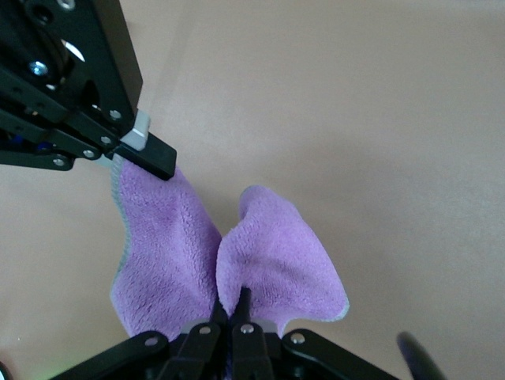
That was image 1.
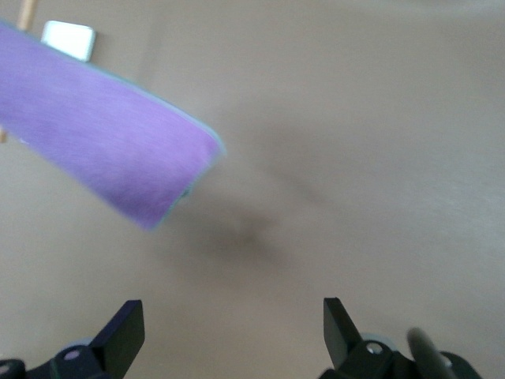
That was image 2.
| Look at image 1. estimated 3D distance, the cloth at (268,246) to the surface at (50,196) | 54 cm |
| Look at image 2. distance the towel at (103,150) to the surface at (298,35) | 36 cm |
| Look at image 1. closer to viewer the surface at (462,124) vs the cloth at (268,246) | the cloth at (268,246) |
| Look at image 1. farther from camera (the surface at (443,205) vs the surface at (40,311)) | the surface at (40,311) |
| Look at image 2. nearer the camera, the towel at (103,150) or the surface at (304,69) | the towel at (103,150) |
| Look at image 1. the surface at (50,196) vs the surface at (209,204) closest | the surface at (209,204) |
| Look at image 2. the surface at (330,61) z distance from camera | 44 cm |
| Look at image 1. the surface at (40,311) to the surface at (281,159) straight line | 51 cm |
